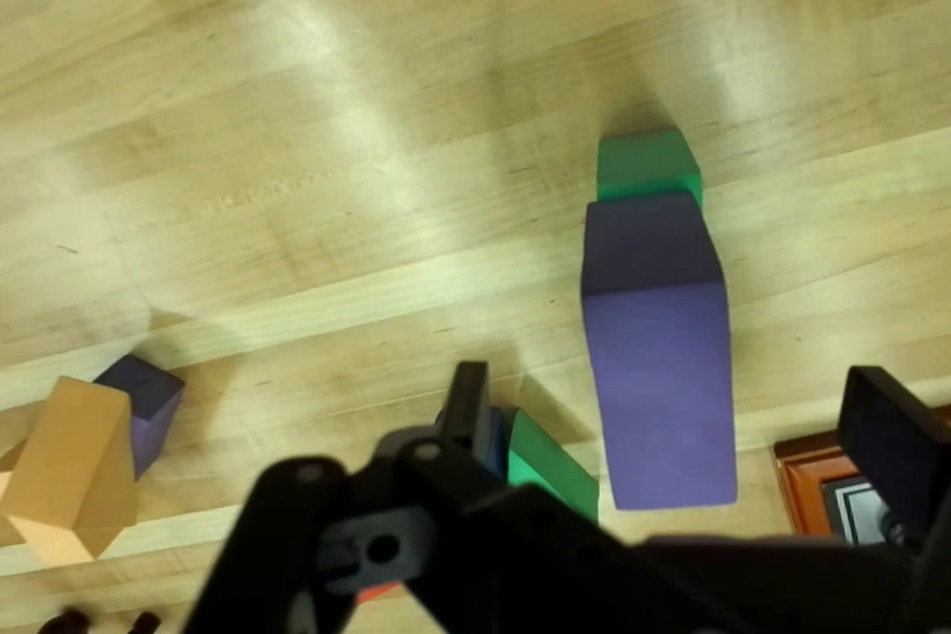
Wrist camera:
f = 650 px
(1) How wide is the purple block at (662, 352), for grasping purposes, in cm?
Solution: Approximately 3.6cm.
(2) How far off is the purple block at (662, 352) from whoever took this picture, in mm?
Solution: Roughly 168mm.
